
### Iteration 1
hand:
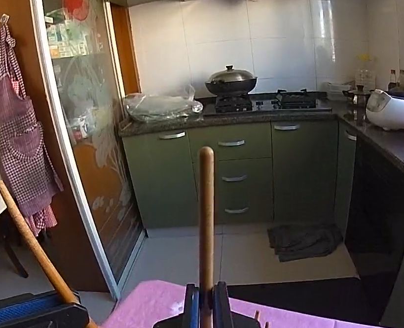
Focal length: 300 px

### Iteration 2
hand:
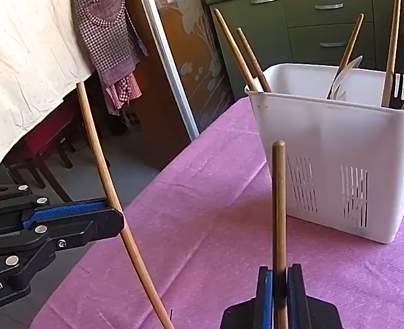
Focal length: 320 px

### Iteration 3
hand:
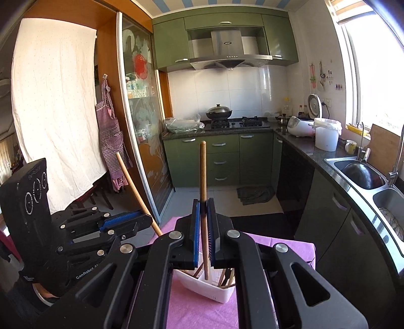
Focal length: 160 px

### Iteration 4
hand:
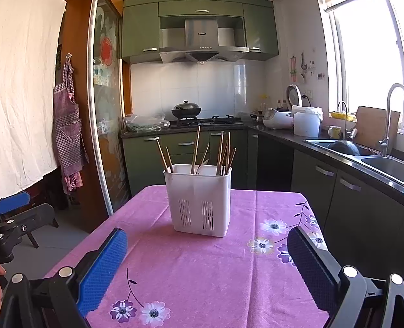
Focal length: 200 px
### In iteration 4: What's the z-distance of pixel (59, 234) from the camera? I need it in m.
About 1.49 metres from the camera.

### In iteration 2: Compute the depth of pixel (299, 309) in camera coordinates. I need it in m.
I'd estimate 0.09 metres.

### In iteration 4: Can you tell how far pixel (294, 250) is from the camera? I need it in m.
Looks like 0.09 metres.

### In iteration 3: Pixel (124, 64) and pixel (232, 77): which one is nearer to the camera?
The nearer one is pixel (124, 64).

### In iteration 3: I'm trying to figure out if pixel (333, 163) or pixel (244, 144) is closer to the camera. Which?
Pixel (333, 163) is nearer.

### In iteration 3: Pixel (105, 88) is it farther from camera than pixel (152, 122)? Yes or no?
No

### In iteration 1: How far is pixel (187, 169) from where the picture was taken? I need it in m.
Roughly 1.83 metres from the viewpoint.

